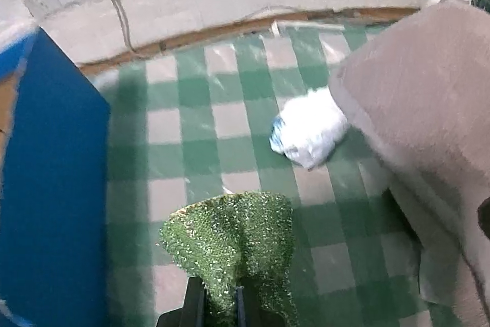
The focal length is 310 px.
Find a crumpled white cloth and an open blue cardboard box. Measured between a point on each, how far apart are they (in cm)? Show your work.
Crumpled white cloth: pixel (309, 135), depth ≈ 21.4 cm
Open blue cardboard box: pixel (52, 194), depth ≈ 16.6 cm
Gap across the image ≈ 17.1 cm
Depth gap = 21.4 − 16.6 = 4.8 cm
Distance = √(gap across the image² + depth gap²) = √(17.1² + 4.8²) = 17.8 cm
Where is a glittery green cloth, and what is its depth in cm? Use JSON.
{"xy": [233, 234], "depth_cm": 12.4}
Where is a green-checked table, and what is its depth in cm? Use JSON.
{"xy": [178, 137], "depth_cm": 26.0}
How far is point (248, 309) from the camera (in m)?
0.09
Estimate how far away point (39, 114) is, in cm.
16.2
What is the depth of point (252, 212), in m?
0.13
